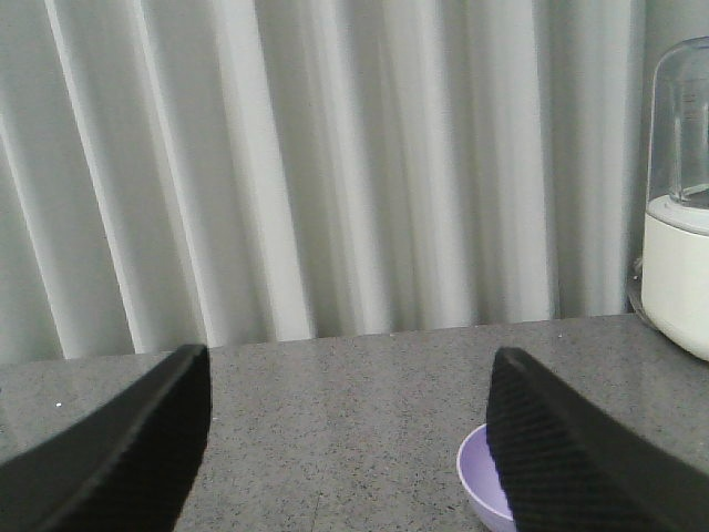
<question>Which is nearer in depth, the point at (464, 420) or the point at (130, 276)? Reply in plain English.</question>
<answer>The nearer one is the point at (464, 420).</answer>
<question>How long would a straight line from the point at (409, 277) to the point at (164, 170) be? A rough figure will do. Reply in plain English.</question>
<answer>They're about 41 cm apart.</answer>
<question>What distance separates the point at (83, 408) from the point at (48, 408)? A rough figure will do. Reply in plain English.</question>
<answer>Around 6 cm, point to point.</answer>
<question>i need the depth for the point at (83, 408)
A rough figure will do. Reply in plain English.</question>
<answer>The camera is 76 cm from the point at (83, 408).</answer>
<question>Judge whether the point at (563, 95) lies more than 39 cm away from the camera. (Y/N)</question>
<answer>Y</answer>
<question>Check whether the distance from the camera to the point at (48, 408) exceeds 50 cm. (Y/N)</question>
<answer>Y</answer>
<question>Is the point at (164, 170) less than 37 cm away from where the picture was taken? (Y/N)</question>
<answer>N</answer>
